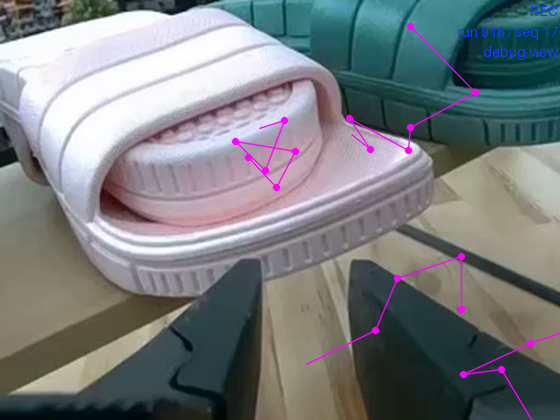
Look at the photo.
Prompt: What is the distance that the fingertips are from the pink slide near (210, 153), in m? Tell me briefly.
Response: 0.052 m from the fingertips.

